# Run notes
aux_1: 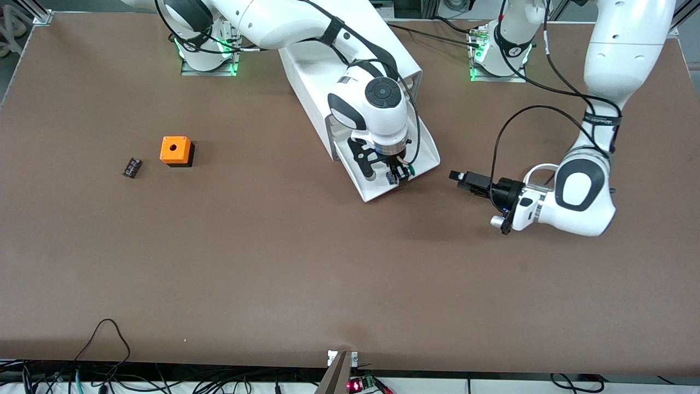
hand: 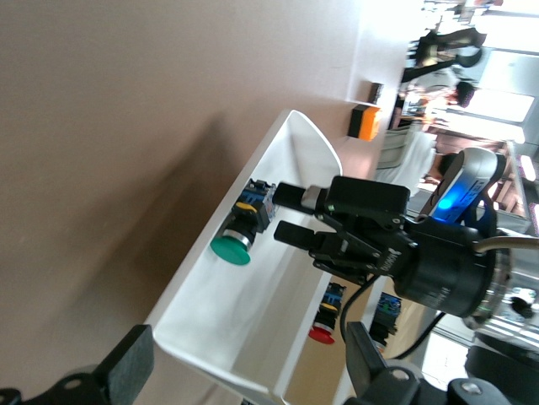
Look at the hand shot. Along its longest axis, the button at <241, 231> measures 0.084 m.
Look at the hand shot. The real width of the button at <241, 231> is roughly 0.037 m.
